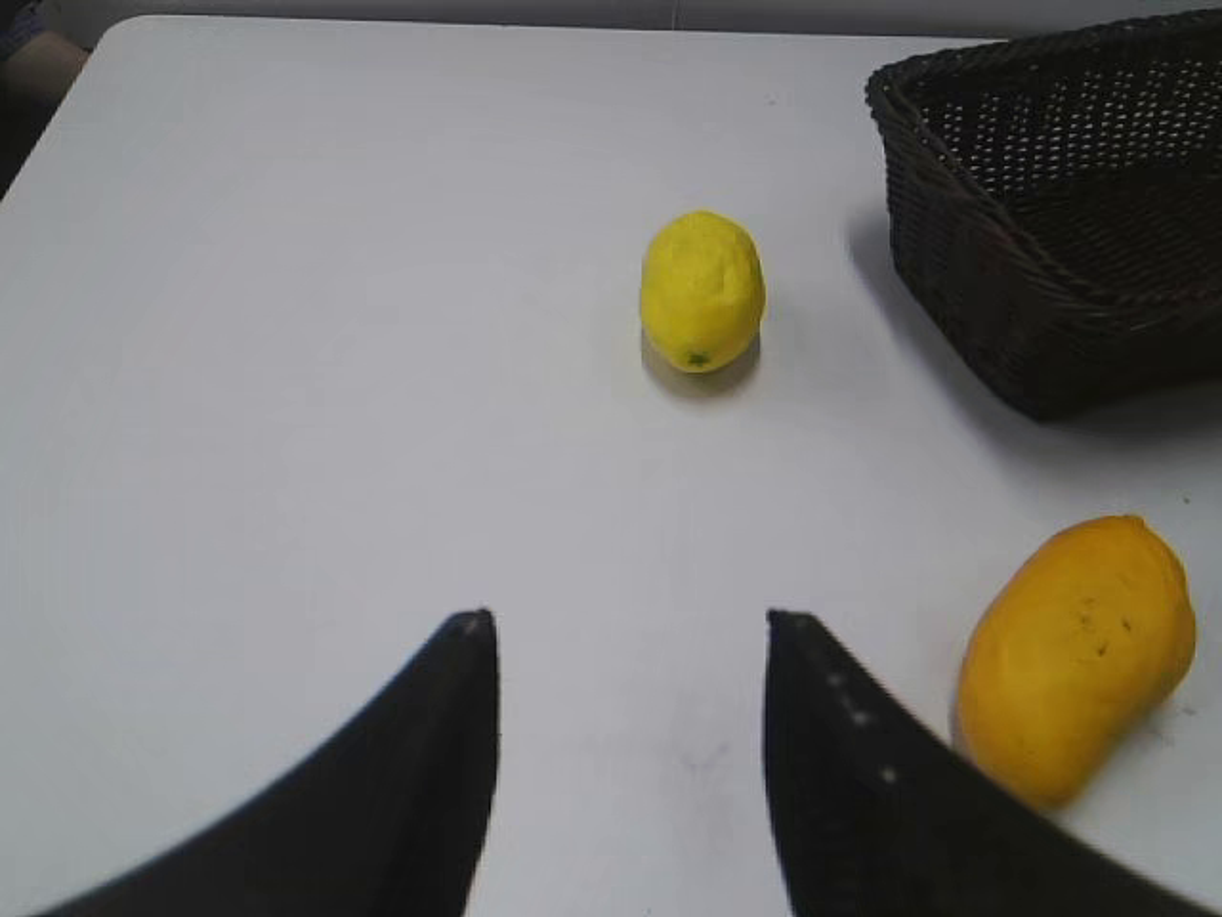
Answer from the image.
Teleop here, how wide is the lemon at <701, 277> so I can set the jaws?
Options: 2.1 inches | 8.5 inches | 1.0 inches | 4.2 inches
2.1 inches
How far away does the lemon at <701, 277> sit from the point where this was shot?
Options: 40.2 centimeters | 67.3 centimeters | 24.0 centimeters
40.2 centimeters
